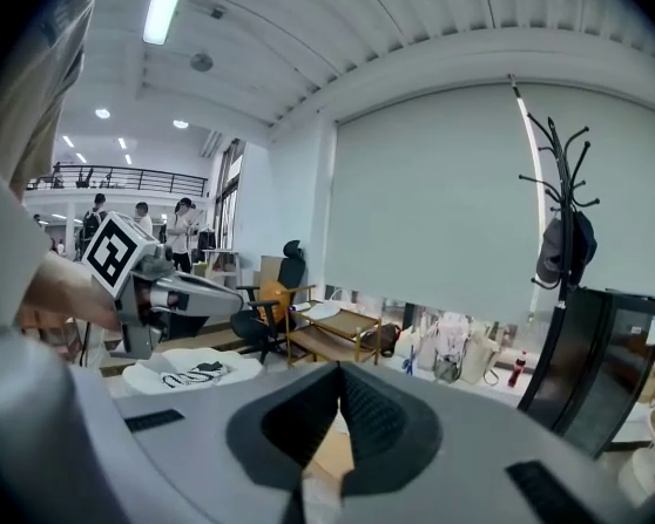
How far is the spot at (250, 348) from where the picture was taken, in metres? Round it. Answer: 1.7
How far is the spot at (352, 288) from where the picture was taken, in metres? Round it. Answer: 1.6
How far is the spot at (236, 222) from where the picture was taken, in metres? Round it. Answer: 3.4
